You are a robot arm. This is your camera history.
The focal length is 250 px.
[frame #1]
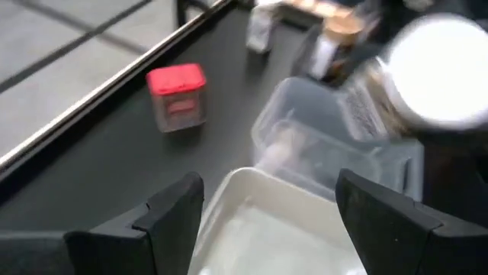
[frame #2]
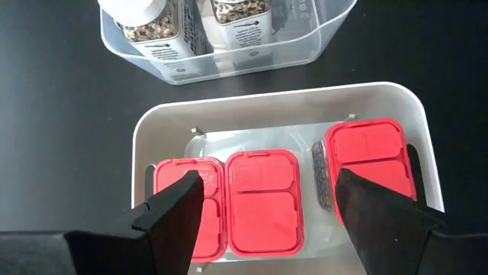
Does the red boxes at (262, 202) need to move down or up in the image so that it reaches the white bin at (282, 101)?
Up.
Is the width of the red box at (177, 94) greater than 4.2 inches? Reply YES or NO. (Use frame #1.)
NO.
